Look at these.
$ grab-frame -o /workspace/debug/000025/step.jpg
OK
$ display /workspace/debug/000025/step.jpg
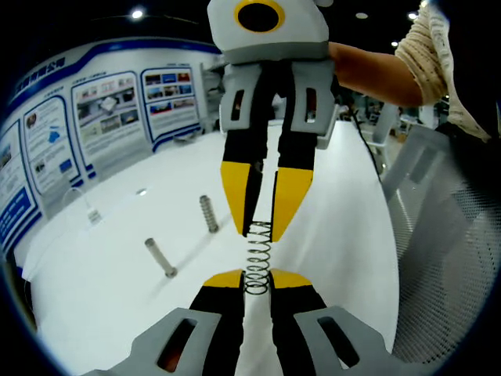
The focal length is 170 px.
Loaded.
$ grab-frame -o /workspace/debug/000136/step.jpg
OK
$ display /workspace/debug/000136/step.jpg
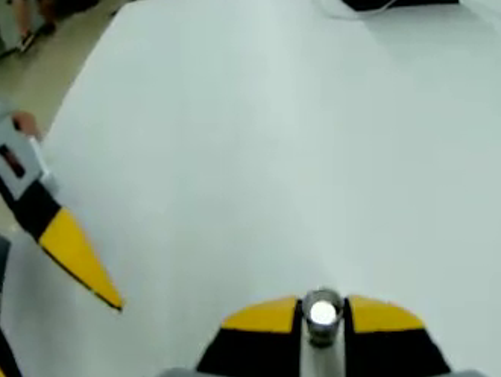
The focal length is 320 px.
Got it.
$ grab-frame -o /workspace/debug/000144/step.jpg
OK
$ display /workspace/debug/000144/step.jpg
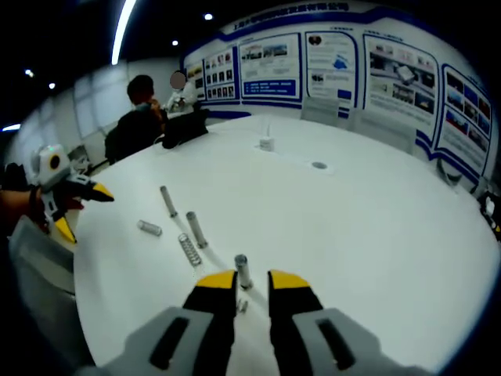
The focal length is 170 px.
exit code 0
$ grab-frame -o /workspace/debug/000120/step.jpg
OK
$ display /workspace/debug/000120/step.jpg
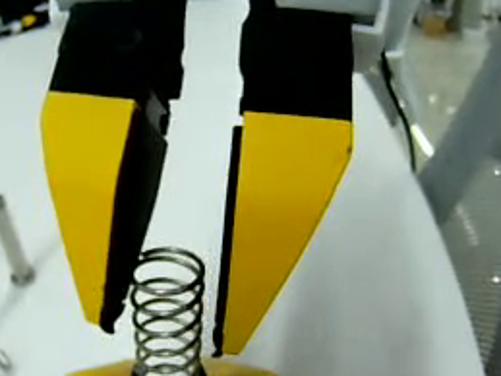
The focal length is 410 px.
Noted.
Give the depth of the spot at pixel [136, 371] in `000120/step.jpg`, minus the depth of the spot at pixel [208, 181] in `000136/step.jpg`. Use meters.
-0.152m
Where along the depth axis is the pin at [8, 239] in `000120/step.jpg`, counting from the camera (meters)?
0.193m
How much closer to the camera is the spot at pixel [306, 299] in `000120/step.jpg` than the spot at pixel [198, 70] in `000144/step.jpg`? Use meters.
2.750m
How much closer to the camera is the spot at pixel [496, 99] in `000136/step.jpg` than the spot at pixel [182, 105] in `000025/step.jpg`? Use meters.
1.891m
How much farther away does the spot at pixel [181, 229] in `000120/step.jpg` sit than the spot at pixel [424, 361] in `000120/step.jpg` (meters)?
0.085m
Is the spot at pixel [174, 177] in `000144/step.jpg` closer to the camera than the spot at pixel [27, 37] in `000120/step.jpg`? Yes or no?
yes
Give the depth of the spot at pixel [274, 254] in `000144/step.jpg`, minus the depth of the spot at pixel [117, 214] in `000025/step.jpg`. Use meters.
-0.118m
